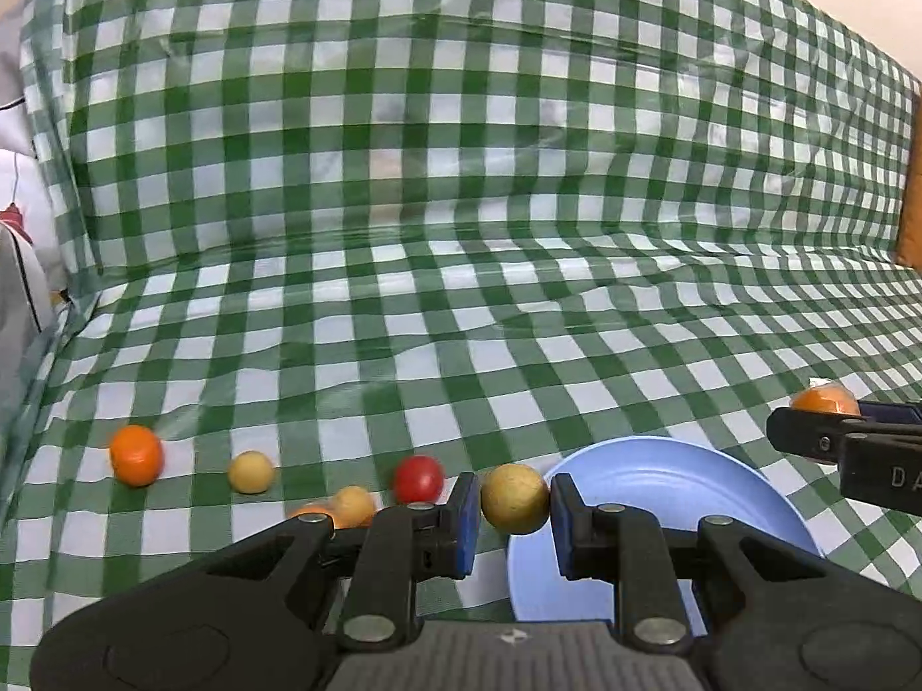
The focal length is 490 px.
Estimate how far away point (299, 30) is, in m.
0.36
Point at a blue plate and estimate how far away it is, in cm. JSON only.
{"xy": [680, 480], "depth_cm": 31.8}
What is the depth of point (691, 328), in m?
0.47
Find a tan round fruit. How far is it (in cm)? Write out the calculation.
Position in the image: (514, 496)
Endpoints: (514, 463), (514, 534)
Apparent size = 534 - 463 = 71 px
Real size ≈ 2.1 cm
Depth = focal length * real size / apparent size = 490 * 2.1 / 71 = 14.5 cm
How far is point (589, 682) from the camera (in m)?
0.05
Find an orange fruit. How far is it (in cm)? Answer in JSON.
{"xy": [134, 445], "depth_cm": 23.6}
